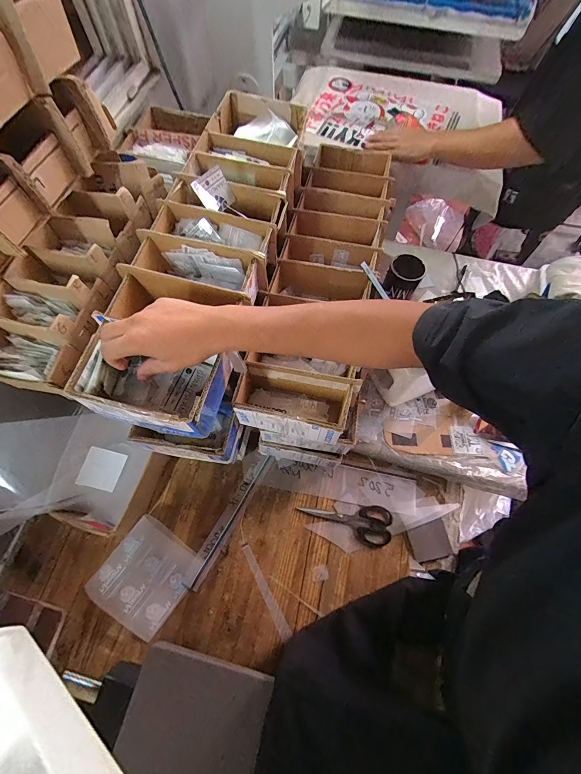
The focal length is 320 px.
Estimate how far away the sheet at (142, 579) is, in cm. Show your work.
Edge pixels: (178, 538), (114, 619)
True size ≈ 18.4 cm
Size in pixels = √((178 − 114)² + (619 − 538)²) = 103 px
Depth = focal length × true size ÷ size in pixels = 320 × 18.4 ÷ 103 = 57.2 cm
